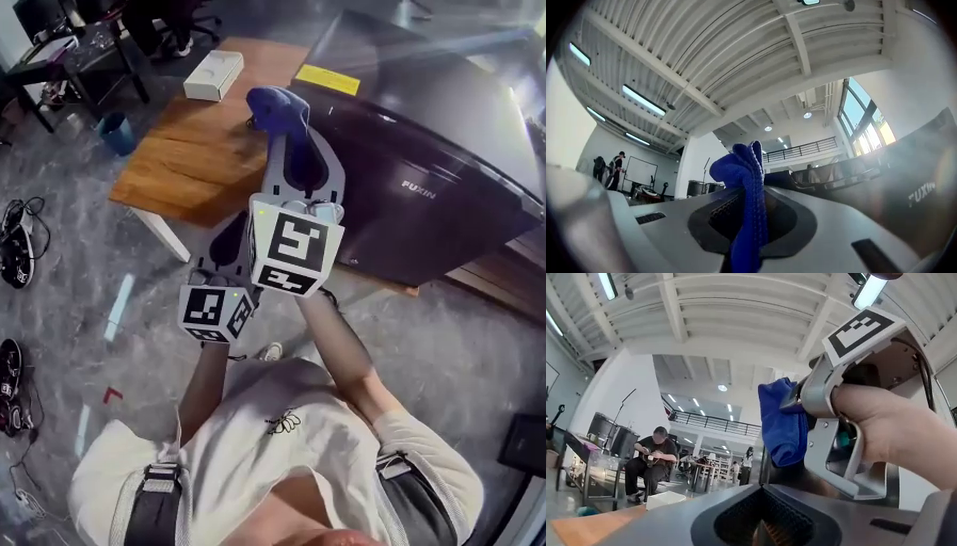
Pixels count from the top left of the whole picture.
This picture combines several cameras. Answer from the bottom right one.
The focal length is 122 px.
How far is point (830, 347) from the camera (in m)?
0.11
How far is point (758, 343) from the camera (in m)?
1.69
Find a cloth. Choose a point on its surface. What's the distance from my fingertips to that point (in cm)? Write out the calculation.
Where the fingertips would meet: at (769, 481), depth ~ 11.0 cm
Cloth: at (782, 433), depth ~ 17.6 cm
Forward = object depth - fingertip depth = 17.6 - 11.0 = 6.6 cm
Right of the fingertips ~ 2.4 cm
Down from the fingertips ~ -4.2 cm
Distance = sqrt(forward**2 + right**2 + down**2) = sqrt(6.6**2 + 2.4**2 + (-4.2)**2) = 8.2 cm
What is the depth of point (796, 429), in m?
0.17
